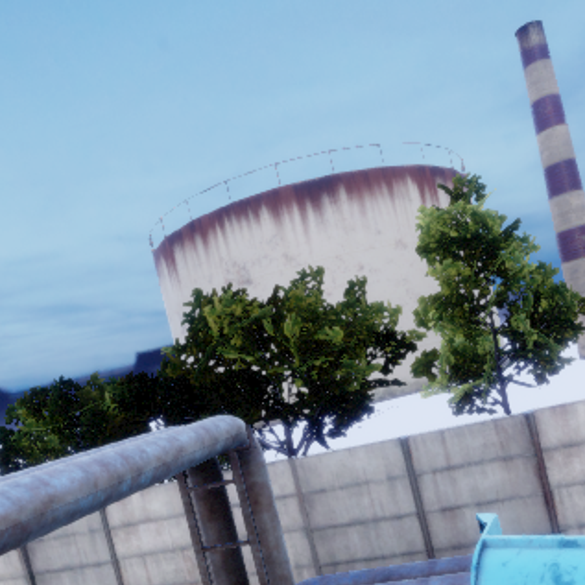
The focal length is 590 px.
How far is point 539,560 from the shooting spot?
7.04m

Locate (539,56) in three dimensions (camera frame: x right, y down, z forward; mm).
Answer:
(28064, -25875, 70781)

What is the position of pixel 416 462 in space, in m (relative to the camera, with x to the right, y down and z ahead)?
(2.94, 4.05, 13.39)

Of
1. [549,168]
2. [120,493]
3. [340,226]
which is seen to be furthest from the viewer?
[340,226]

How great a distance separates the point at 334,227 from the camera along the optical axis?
80676 millimetres

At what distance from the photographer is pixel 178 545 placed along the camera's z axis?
15210 mm

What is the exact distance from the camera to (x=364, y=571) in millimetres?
11845

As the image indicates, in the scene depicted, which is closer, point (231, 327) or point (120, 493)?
point (120, 493)

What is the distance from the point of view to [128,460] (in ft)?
20.9

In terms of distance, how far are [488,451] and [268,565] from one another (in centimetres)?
616

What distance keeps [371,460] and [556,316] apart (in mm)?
8231

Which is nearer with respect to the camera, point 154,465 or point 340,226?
point 154,465

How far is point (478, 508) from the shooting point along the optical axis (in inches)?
509

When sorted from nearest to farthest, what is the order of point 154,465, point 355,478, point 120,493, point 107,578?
point 120,493, point 154,465, point 355,478, point 107,578

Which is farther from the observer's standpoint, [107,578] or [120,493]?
[107,578]

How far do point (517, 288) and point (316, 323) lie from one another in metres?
7.29

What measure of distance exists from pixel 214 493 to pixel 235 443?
1.33m

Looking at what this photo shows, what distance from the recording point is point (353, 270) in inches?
3140

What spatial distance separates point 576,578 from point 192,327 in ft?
44.8

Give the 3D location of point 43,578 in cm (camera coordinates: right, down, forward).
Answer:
(-726, 837, 1641)

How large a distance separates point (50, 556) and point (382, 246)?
226 feet

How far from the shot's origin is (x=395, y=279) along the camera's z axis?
80.7 m

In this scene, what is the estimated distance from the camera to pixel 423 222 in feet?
64.2
